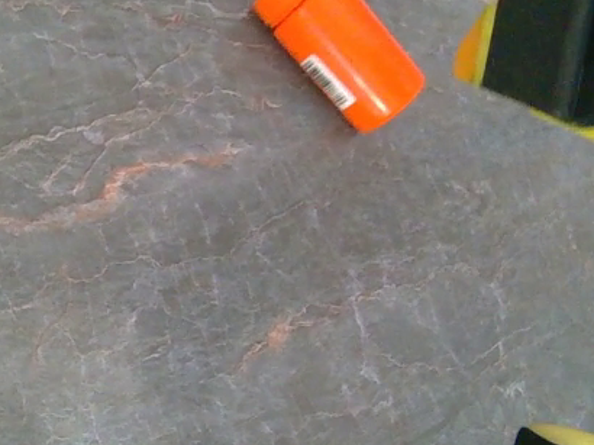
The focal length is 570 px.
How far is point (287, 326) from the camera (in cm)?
30.5
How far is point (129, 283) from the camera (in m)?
0.263
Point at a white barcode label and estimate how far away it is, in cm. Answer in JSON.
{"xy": [336, 92], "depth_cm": 35.6}
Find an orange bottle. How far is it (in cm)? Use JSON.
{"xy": [320, 19], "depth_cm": 33.9}
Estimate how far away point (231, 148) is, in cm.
32.1
